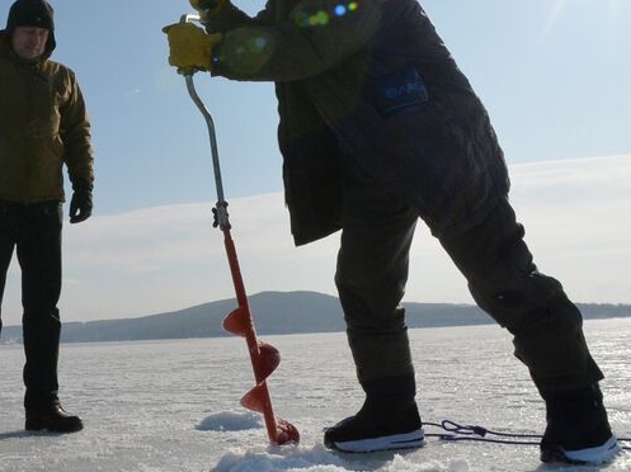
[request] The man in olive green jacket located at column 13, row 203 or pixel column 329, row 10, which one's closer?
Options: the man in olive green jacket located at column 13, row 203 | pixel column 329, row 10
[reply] pixel column 329, row 10
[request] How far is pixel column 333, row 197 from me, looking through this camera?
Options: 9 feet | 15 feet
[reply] 9 feet
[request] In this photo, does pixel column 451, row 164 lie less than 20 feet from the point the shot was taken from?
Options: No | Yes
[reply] Yes
